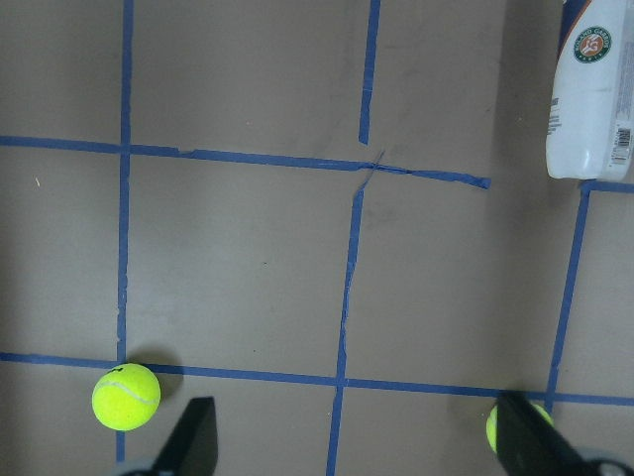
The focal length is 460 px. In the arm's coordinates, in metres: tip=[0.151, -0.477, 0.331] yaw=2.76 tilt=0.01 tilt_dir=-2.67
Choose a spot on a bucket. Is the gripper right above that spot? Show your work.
Bucket: pixel (594, 98)
Going straight down, the gripper lands at: (330, 264)
Gap right in the picture ≈ 0.232 m
Gap up in the picture ≈ 0.151 m
Picture right, in the arm's axes = (cos(yaw), sin(yaw)) = (cos(2.76), sin(2.76)) = (-0.928, 0.372)
Picture up, in the arm's axes = (-sin(yaw), cos(yaw)) = (-0.372, -0.928)
Move = gap right * picture right + gap up * picture up = 0.232 * (-0.928, 0.372) + 0.151 * (-0.372, -0.928) = (-0.271, -0.054) m
Goal = tip + move = (0.151, -0.477) + (-0.271, -0.054) = (-0.120, -0.531) m
Distance to move = sqrt((-0.271)^2 + (-0.054)^2) = 0.276 m
Lined up (within 0.02 m)? 0.276 >= 0.02, so no
